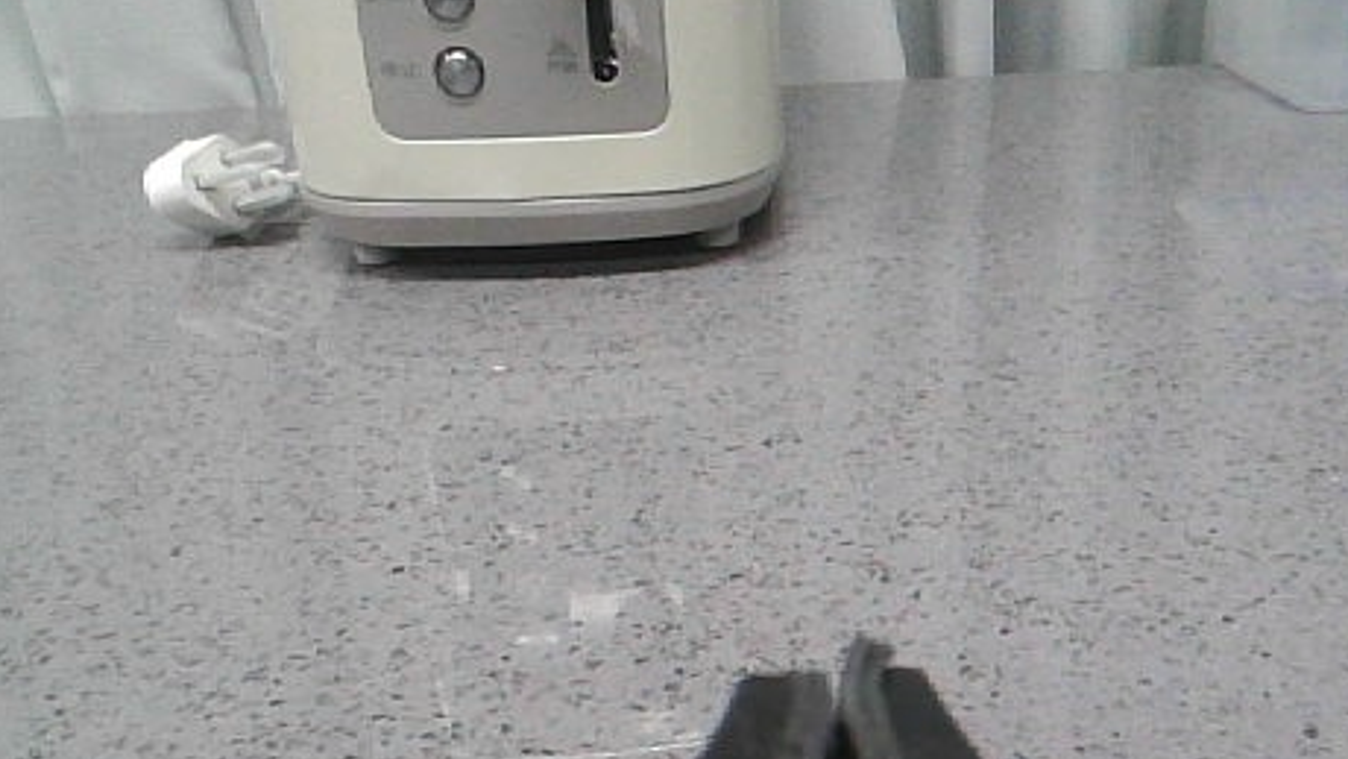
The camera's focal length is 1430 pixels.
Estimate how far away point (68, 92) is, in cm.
64.0
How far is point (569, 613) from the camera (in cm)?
27.1
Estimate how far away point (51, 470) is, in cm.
33.1
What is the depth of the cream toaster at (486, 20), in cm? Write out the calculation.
Physical span: about 14.7 cm
Opposite edges: (262, 30), (775, 9)
Apparent span = sqrt((775 - 262)^2 + (30 - 9)^2) = 513 px
Depth = focal length * physical span / apparent span = 1430 * 14.7 / 513 = 41.0 cm
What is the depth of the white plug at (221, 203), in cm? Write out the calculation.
Physical span: about 3.4 cm
Opposite edges: (221, 136), (221, 241)
Apparent span = 241 - 136 = 105 px
Depth = focal length * physical span / apparent span = 1430 * 3.4 / 105 = 46.3 cm
